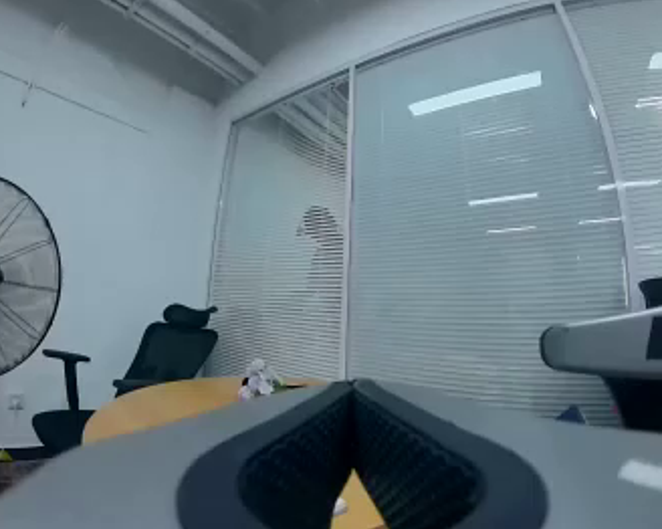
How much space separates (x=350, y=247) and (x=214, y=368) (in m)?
1.25

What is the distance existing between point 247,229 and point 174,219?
0.62 meters

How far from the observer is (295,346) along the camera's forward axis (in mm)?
1535

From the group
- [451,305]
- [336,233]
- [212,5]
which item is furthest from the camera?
[212,5]

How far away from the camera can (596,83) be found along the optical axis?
817 millimetres

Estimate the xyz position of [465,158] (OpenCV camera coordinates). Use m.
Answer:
(0.558, -0.437, 1.138)

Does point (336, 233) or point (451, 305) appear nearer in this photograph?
point (451, 305)

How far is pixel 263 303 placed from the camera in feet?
5.66

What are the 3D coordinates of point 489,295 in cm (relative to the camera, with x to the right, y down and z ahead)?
(57.8, 12.4, 103.1)

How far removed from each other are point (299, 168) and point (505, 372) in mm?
1457

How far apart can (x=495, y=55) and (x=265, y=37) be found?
200.6 cm

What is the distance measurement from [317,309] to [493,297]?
2.652 ft

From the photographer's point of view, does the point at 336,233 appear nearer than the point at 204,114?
Yes

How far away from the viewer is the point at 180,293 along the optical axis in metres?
2.06

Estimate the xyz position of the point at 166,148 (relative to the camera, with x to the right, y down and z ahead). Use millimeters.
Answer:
(-1235, -837, 2017)

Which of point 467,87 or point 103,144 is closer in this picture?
point 467,87

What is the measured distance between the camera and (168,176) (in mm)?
2034

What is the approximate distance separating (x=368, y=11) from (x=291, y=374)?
2232mm

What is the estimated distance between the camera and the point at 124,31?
163.7cm

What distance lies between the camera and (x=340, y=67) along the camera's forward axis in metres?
1.59

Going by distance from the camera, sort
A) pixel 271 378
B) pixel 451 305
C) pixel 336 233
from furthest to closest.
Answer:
pixel 336 233, pixel 451 305, pixel 271 378

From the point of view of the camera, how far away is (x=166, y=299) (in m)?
1.98

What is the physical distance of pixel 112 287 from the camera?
1.70 metres
